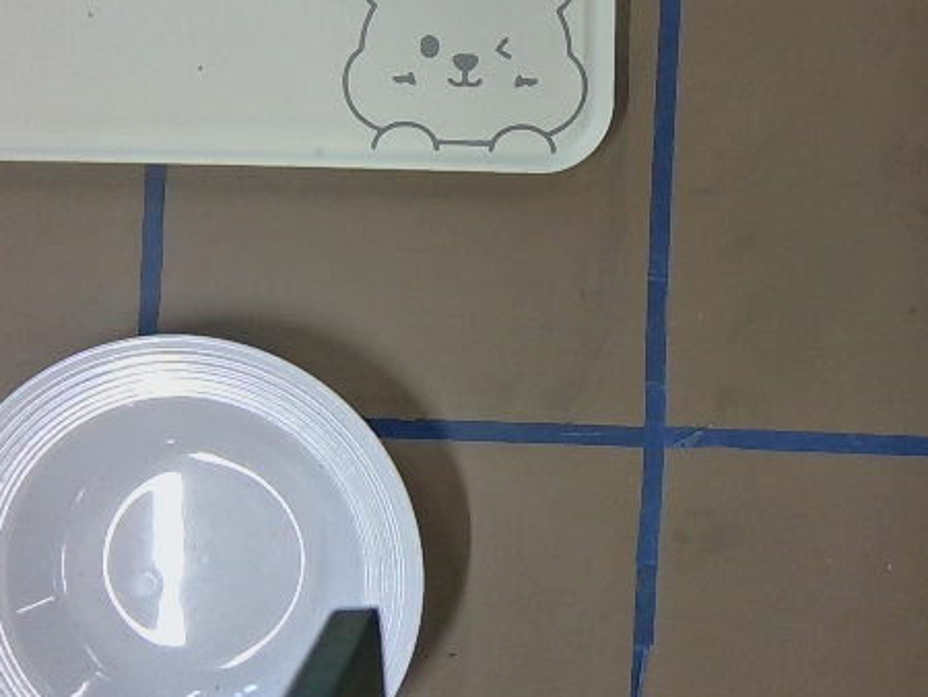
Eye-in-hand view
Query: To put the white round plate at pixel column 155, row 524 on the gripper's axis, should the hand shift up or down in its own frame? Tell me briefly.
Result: You'd move down.
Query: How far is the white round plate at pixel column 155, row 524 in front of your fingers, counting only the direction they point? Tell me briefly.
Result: That'd be 11.4 inches.
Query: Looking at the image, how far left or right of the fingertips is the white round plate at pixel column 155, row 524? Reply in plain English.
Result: Roughly 8.9 inches left for the white round plate at pixel column 155, row 524.
